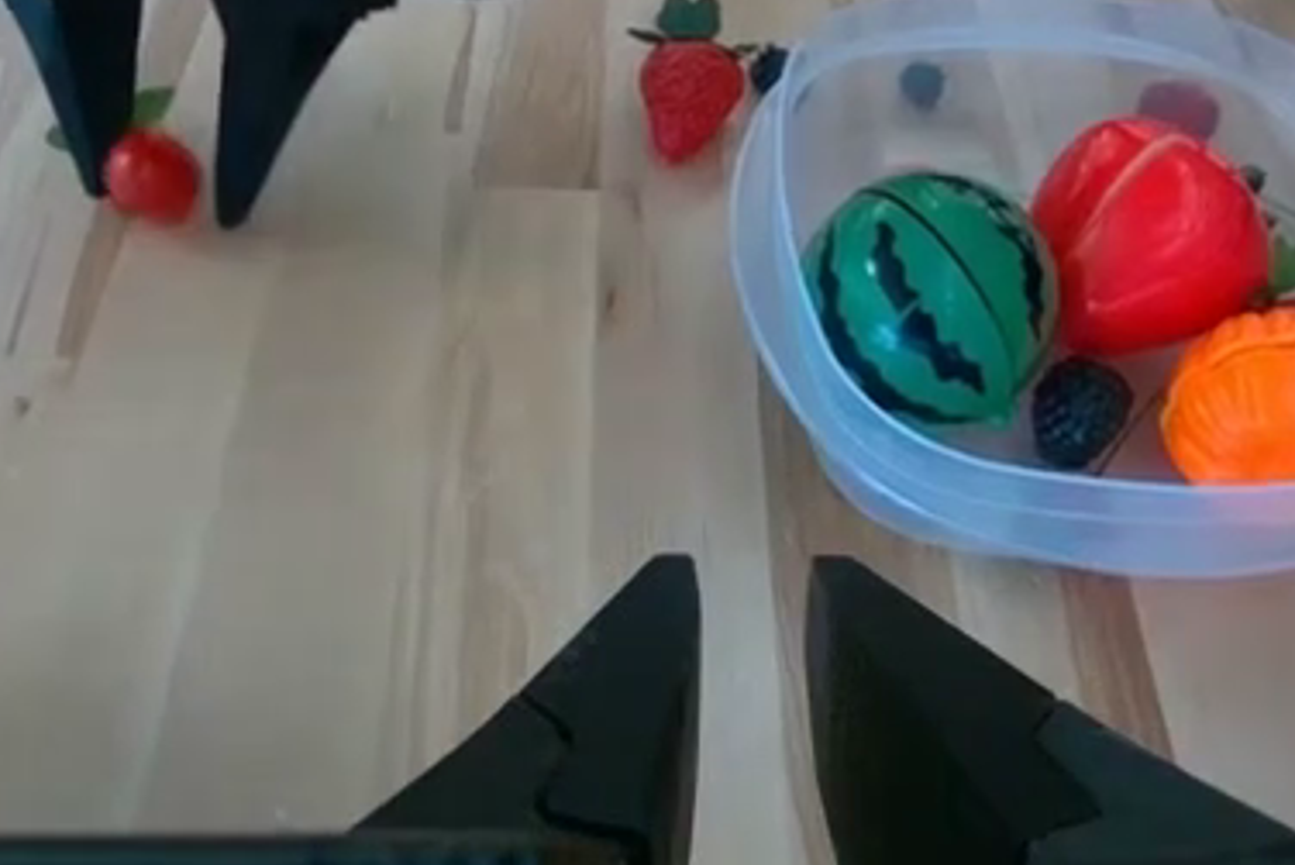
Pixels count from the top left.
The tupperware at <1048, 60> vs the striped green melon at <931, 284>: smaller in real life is the striped green melon.
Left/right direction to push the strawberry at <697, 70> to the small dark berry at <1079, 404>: right.
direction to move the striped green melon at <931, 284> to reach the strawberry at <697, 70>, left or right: left
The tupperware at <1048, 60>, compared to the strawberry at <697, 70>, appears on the right side in the image.
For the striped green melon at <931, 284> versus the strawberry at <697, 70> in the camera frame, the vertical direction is down.
